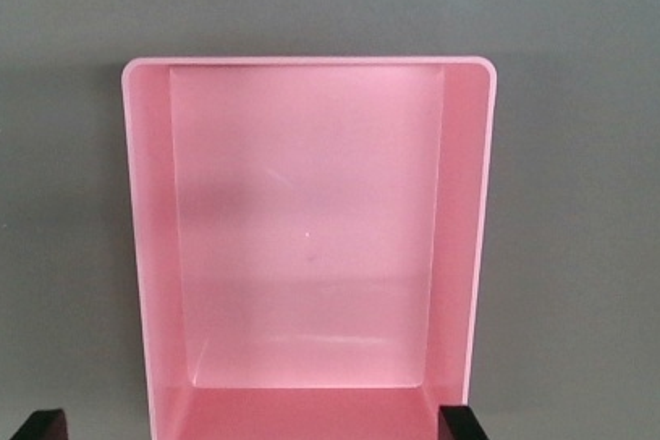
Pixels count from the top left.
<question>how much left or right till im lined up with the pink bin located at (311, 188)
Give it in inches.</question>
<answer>1.1in to the right.</answer>
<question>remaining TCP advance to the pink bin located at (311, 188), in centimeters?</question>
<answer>36.6cm.</answer>
